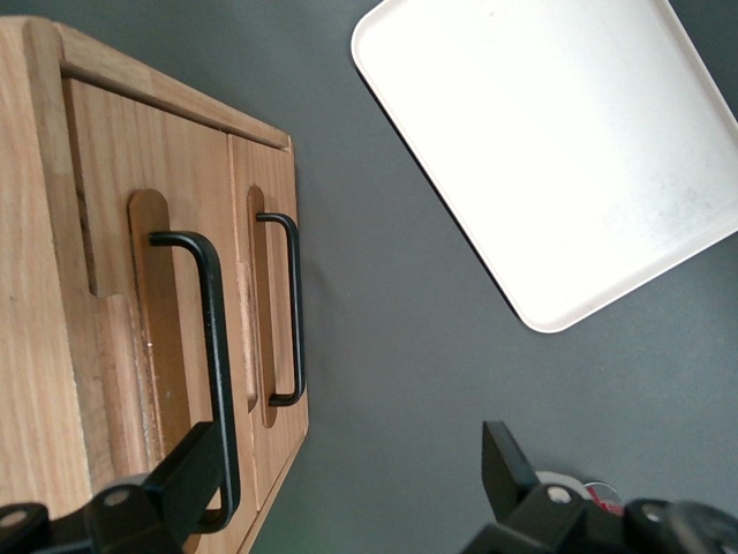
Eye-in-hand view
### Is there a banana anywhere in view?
No, there is no banana in view.

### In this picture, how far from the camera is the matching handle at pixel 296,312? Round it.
15 inches

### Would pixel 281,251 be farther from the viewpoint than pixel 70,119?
yes

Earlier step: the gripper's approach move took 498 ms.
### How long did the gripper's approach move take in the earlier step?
498 ms

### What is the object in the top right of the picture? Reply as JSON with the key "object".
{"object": "white tray"}

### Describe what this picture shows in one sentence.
A small wooden cabinet with two black handles stands on a grey surface near a white tray, with black gripper parts visible along the bottom edge.

